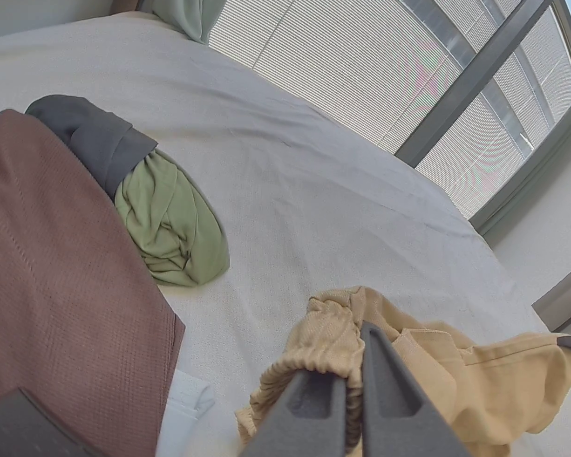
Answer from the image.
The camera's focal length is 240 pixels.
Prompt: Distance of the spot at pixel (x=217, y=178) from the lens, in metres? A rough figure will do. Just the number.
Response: 0.34

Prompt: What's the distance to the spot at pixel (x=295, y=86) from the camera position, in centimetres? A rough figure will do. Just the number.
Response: 106

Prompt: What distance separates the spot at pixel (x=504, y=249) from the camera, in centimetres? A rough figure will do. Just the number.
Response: 147

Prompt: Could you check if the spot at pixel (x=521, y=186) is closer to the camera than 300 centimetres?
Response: Yes

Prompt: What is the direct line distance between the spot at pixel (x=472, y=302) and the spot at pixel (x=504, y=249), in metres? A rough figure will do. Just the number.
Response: 1.70

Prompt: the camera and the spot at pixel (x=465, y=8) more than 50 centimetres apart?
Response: Yes

